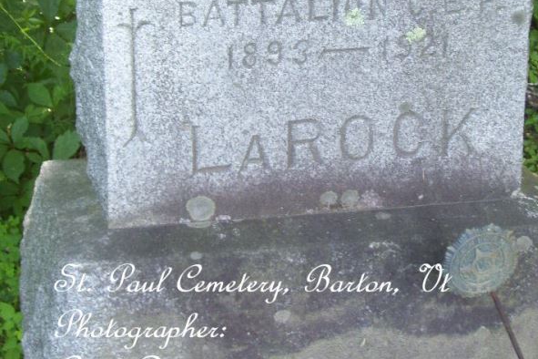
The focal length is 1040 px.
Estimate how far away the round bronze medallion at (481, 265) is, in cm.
258.2
